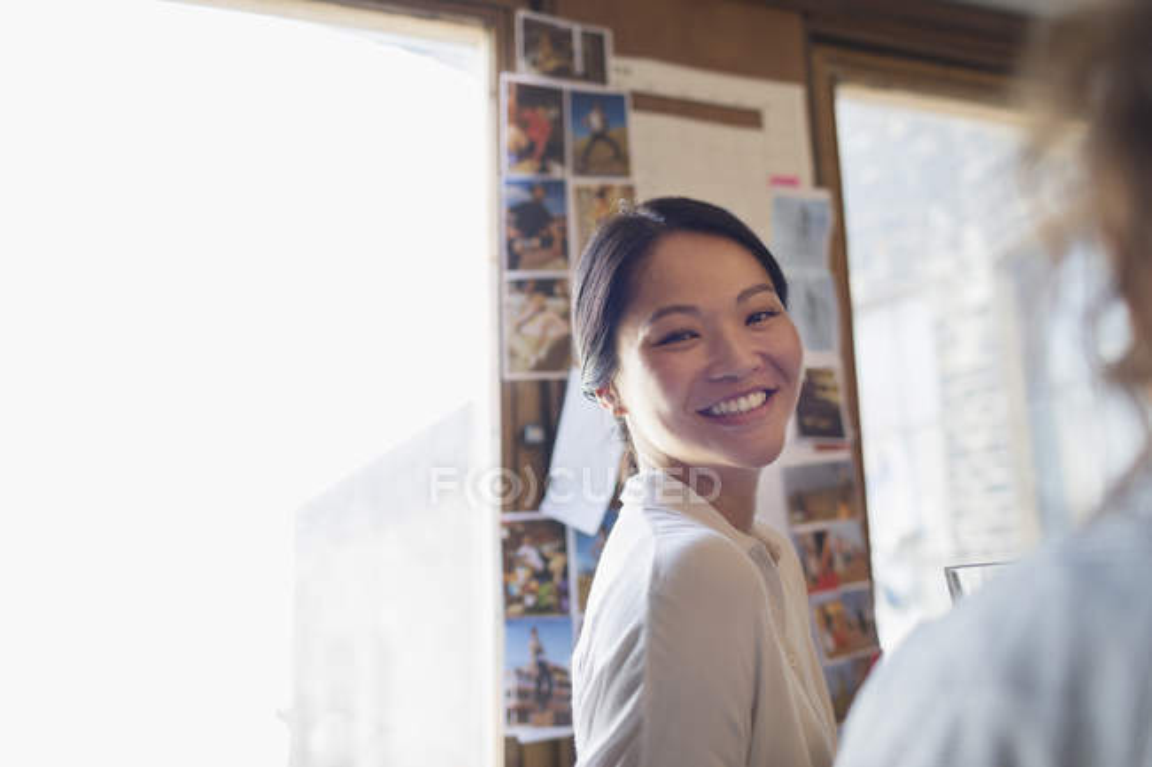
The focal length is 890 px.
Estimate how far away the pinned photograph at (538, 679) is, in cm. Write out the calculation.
Endpoints: (538, 617), (538, 728)
Physical size ≈ 18.4 cm
Size in the image = 728 − 617 = 111 px
Depth = focal length × physical size / size in the image = 890 × 18.4 / 111 = 147.5 cm
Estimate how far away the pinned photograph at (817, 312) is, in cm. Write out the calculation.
Endpoints: (812, 273), (818, 352)
Physical size ≈ 16.3 cm
Size in the image = √((818 − 812)² + (352 − 273)²) = 79 px
Depth = focal length × physical size / size in the image = 890 × 16.3 / 79 = 183.6 cm
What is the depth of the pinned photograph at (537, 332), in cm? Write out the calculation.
Endpoints: (536, 278), (536, 373)
Physical size ≈ 16.9 cm
Size in the image = 373 − 278 = 95 px
Depth = focal length × physical size / size in the image = 890 × 16.9 / 95 = 158.3 cm
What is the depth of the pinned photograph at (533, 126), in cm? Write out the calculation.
Endpoints: (533, 81), (533, 175)
Physical size ≈ 17.1 cm
Size in the image = 175 − 81 = 94 px
Depth = focal length × physical size / size in the image = 890 × 17.1 / 94 = 161.9 cm
